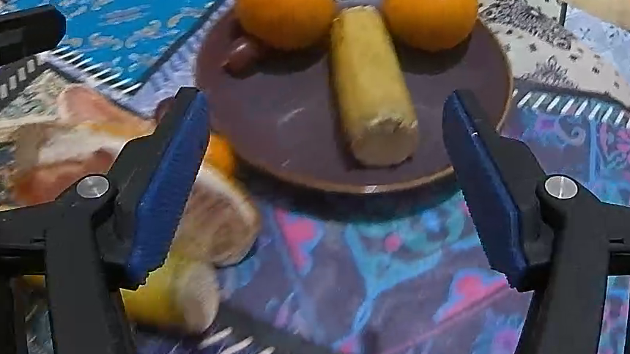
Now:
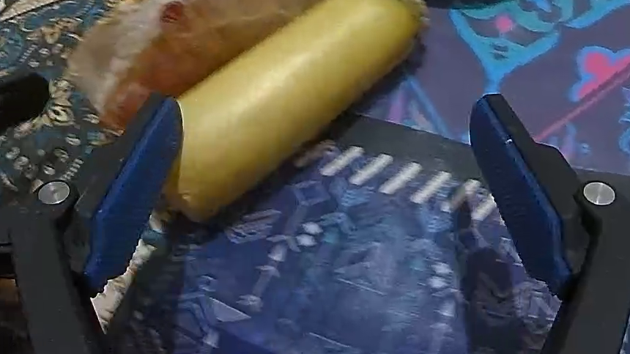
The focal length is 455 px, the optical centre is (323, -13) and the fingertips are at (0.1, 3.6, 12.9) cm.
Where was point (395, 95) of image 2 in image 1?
[284, 304]
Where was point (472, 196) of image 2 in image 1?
out of view
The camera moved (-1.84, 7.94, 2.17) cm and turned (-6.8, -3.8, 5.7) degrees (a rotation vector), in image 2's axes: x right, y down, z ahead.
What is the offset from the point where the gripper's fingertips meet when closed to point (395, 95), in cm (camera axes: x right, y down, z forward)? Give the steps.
In image 1: (284, 304)
Lens distortion: too large to triangulate
Depth by eye ≈ 15.8 cm
Right of the camera = (x − centre x) × depth ÷ focal length = (395 − 323) × 15.8 ÷ 455 = 2.5 cm
Down from the camera = (y − centre y) × depth ÷ focal length = (95 − (-13)) × 15.8 ÷ 455 = 3.8 cm
From the fingertips = (right, down, depth) − fingertips = (2.5, 3.8, 15.8) − (0.1, 3.6, 12.9) = (2.4, 0.2, 2.9) cm
If I closed now, would that point be between the fingertips? no
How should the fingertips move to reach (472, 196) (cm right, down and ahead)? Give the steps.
In image 1: out of view, so can't triangulate
Depth by eye ≈ 12.5 cm
Right of the camera ≈ 4.6 cm
Down from the camera ≈ 6.5 cm
From the fingertips = (right, down, depth) − fingertips = (4.6, 6.5, 12.5) − (0.1, 3.6, 12.9) = (4.5, 2.9, -0.4) cm
If I closed now, would that point be between the fingertips? no
